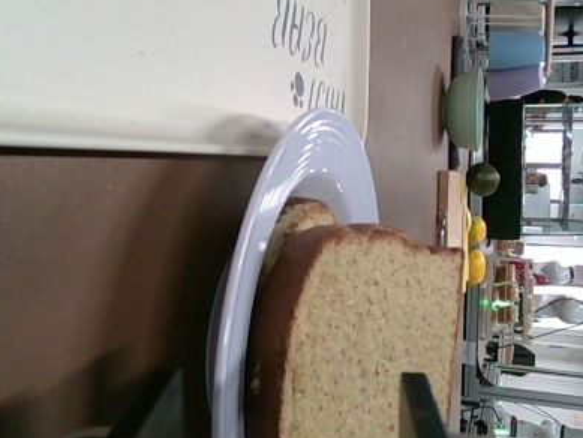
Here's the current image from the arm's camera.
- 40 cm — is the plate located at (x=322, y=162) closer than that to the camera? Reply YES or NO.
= YES
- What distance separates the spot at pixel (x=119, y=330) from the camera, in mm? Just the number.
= 187
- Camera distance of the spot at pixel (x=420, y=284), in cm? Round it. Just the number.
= 27
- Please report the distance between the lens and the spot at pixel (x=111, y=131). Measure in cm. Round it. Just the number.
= 18
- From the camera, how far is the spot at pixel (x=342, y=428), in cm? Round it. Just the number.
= 23
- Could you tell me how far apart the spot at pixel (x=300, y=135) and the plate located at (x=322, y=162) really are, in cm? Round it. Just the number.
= 4
